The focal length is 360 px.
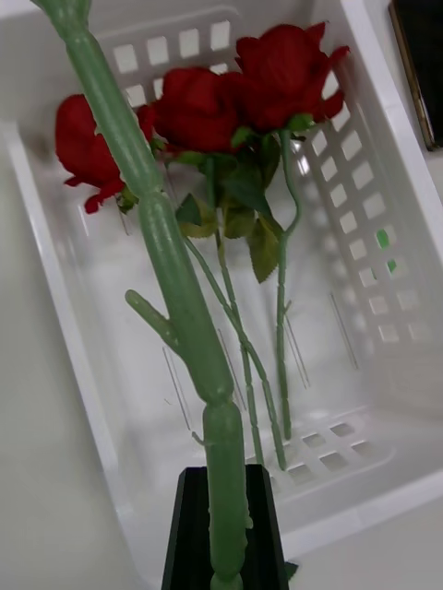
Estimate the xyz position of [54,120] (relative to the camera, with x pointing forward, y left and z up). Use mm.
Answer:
(300, 135, 147)

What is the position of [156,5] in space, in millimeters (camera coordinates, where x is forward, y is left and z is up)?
(239, 40, 194)

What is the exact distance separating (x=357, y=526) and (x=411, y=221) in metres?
0.194

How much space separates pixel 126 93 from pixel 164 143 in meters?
0.053

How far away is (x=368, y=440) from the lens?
0.270 m

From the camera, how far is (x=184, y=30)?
0.857ft

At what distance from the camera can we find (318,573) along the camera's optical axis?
1.021 ft

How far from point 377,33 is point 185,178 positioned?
0.822ft

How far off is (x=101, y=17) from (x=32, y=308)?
8.92 inches

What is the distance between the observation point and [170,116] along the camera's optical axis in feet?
0.899

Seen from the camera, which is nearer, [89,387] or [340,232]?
[89,387]

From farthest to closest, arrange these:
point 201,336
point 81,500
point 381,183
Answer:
point 81,500 > point 381,183 > point 201,336

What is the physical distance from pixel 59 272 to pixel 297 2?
0.270 m

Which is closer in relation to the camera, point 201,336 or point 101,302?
point 201,336

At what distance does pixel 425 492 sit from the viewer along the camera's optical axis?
207 millimetres

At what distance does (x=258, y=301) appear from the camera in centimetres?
32.1

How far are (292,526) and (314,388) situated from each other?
0.129 m

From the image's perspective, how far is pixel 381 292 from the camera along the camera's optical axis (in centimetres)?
29.6

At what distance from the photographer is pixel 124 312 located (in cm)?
31.2

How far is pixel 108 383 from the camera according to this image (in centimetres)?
30.2

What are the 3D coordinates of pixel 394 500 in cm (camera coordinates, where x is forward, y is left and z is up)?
(20.6, -10.2, -11.7)

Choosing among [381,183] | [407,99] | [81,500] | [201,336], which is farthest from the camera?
[407,99]

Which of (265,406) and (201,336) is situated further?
(265,406)
